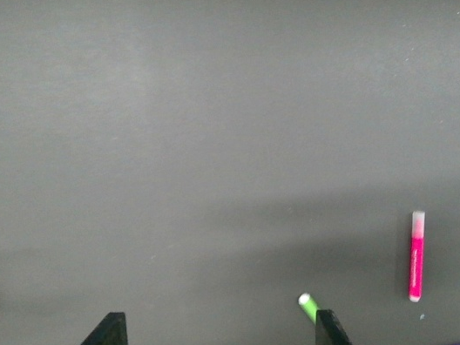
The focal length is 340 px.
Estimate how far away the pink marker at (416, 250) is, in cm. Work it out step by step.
Physical size ≈ 13.5 cm
Opposite edges: (414, 301), (419, 211)
Apparent size = sqrt((419 - 414)^2 + (301 - 211)^2) = 90 px
Distance = focal length * physical size / apparent size = 340 * 13.5 / 90 = 51.0 cm
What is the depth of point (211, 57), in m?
0.399
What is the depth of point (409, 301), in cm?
49.9
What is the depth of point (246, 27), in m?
0.396
